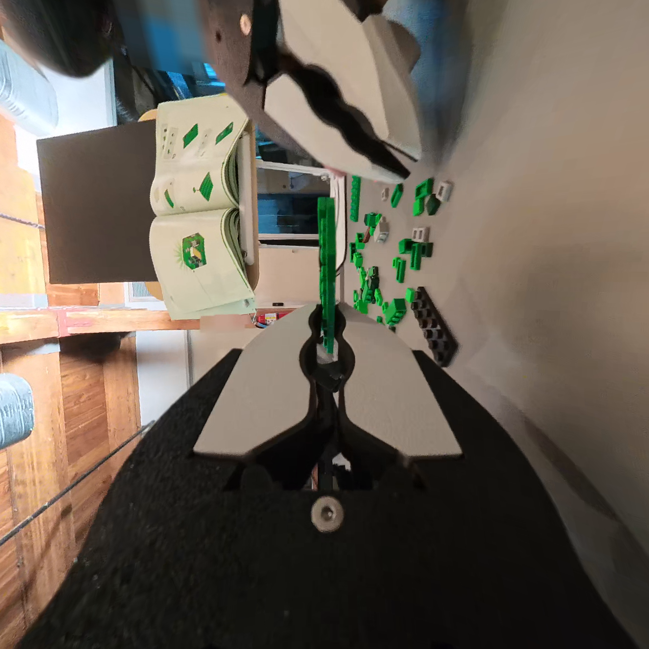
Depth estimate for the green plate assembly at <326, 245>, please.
9.7 cm.
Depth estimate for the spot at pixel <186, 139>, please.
46.9 cm.
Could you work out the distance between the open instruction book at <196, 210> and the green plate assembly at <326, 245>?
46.7 cm.
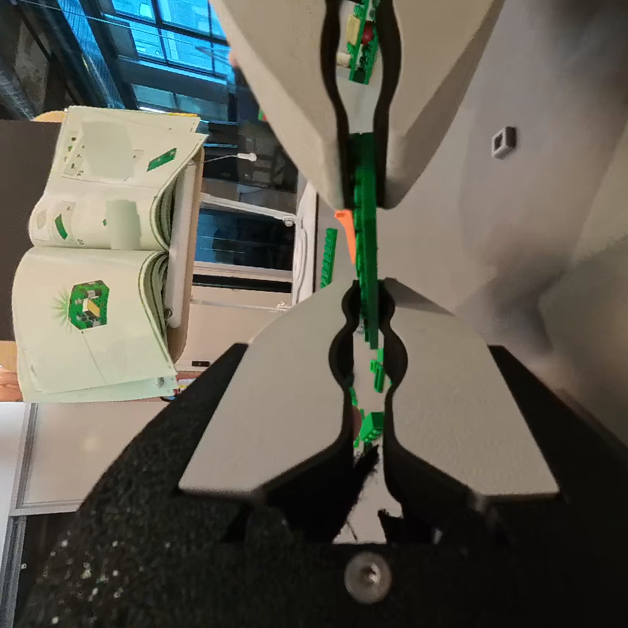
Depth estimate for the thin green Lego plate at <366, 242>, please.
9.5 cm.
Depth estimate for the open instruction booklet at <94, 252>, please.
49.6 cm.
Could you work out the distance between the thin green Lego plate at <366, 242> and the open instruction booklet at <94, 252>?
48.5 cm.
